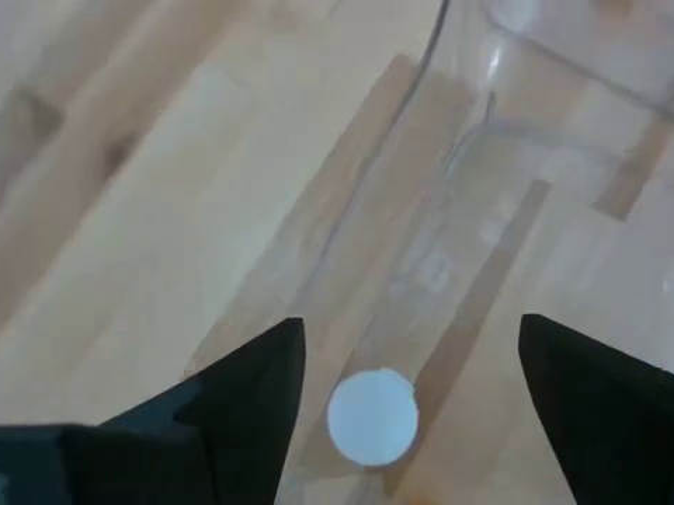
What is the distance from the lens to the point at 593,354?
7.8 cm

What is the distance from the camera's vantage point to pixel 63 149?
241mm

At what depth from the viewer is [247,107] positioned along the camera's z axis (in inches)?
9.17

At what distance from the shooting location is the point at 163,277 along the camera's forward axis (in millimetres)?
219

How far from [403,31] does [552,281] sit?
0.14m

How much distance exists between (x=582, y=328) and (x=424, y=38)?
16.0 cm

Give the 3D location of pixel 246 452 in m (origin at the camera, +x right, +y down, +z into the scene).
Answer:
(-0.014, 0.032, 0.073)

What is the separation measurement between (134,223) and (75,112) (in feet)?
0.24

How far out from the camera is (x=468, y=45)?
225 mm

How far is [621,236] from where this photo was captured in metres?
0.19

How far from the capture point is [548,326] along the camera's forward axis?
0.09m

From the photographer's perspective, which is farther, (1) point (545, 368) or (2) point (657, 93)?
(2) point (657, 93)

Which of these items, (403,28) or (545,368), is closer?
(545,368)

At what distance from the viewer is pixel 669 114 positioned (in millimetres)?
203

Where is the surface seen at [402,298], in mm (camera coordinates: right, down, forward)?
(29, 20, 202)

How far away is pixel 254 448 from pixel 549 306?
0.519 ft

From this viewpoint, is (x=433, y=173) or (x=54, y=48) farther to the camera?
(x=54, y=48)
